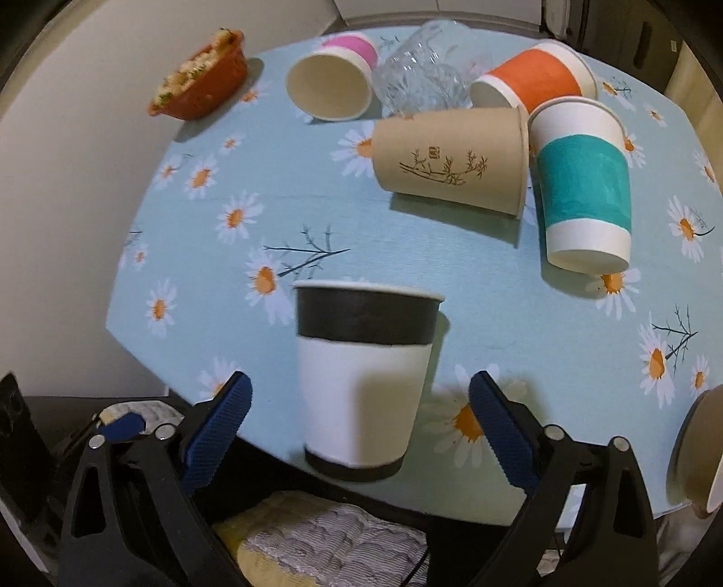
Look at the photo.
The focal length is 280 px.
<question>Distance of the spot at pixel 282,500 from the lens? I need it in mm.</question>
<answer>Roughly 378 mm from the viewpoint.</answer>
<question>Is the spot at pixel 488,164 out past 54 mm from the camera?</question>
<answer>yes</answer>
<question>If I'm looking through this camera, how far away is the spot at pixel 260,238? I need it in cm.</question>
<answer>Estimated at 21.4 cm.</answer>
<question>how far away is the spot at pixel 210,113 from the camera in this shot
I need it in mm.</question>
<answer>Approximately 302 mm.</answer>
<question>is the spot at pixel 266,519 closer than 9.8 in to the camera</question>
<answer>no</answer>
